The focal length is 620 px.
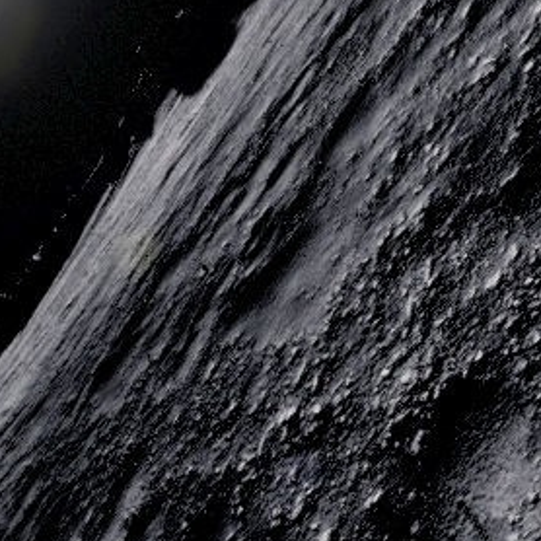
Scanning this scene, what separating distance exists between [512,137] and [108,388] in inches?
254

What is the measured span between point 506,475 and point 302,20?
9836mm

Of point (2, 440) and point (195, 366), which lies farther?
point (2, 440)

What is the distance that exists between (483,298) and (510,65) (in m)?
1.79

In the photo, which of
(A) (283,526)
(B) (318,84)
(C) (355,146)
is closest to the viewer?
(A) (283,526)

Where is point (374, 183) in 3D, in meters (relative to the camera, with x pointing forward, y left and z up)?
(4.90, -0.75, 0.61)

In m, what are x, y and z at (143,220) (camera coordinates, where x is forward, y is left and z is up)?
(14.31, 3.00, 1.07)

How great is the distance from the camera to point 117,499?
5.84m

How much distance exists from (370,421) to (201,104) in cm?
1604

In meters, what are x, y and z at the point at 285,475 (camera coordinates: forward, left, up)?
(3.68, -0.08, -1.26)

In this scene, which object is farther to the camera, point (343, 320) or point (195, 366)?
point (195, 366)

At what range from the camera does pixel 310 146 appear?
674 centimetres

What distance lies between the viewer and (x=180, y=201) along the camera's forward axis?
37.2 ft

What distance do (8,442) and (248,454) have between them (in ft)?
35.6

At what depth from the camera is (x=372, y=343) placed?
368cm

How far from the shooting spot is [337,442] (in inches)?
135

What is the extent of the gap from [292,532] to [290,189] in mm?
3897

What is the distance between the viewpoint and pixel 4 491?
10.5m

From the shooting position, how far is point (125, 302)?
1057 centimetres

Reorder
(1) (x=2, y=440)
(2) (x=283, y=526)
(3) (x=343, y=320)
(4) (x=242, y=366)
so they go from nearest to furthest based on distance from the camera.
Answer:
(2) (x=283, y=526) < (3) (x=343, y=320) < (4) (x=242, y=366) < (1) (x=2, y=440)

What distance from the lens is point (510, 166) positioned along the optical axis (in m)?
3.56

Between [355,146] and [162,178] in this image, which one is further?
[162,178]

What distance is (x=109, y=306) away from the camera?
1157cm
